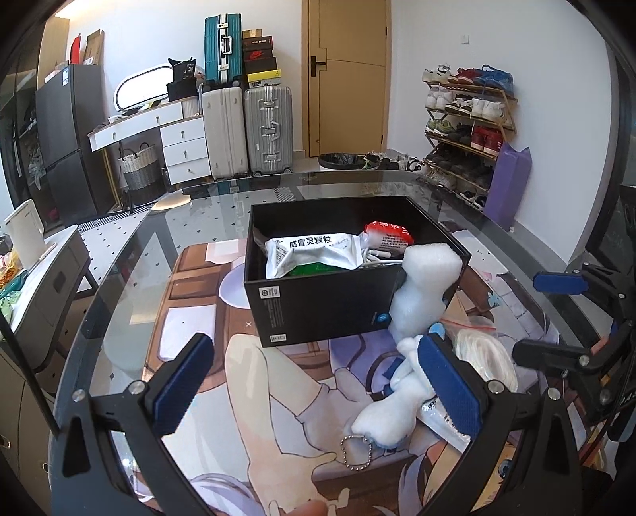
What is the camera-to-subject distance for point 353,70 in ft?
5.881

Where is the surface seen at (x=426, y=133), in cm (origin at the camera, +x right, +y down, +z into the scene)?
(79.9, -95.5, 147.4)

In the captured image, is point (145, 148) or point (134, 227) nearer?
point (134, 227)

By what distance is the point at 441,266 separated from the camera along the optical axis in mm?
139

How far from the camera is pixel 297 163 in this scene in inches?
81.50

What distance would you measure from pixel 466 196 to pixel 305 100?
1.620 metres

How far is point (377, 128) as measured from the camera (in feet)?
7.413

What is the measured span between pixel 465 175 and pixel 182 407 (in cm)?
170.9

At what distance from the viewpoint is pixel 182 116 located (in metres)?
1.300

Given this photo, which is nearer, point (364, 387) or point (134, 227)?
point (364, 387)

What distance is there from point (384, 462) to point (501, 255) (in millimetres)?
338

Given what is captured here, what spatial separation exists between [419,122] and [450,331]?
7.487 feet

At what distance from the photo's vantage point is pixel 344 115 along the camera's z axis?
6.841 ft

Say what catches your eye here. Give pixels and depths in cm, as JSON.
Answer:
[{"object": "white drawer desk", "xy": [179, 139], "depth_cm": 139.8}, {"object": "table stand suitcases", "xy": [268, 131], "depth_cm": 155.8}, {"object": "shoe rack", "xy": [469, 127], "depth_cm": 121.6}, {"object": "white-and-blue plush toy", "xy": [397, 397], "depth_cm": 13.6}, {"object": "silver packet", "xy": [314, 254], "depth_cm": 17.5}, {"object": "black open box", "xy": [318, 305], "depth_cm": 16.9}]

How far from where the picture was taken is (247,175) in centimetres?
174.1

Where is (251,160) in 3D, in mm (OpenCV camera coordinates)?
(-496, -784, 1687)

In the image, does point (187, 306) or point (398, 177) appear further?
point (398, 177)

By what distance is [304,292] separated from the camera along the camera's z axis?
0.521 feet
